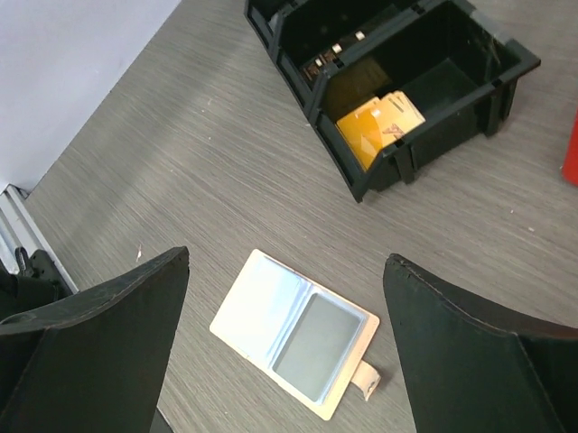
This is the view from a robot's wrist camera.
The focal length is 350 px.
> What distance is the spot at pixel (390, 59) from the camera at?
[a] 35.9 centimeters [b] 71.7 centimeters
[a] 35.9 centimeters
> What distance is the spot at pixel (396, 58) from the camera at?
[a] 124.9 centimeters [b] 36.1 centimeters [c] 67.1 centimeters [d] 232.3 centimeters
[b] 36.1 centimeters
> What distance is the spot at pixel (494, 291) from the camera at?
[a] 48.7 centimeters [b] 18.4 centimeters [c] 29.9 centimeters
[c] 29.9 centimeters
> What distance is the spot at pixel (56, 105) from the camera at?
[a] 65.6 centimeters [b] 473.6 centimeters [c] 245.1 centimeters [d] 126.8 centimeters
[a] 65.6 centimeters
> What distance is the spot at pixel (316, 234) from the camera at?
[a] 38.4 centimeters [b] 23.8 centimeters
[a] 38.4 centimeters
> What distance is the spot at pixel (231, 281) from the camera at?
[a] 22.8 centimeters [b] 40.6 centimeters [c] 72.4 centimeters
[b] 40.6 centimeters
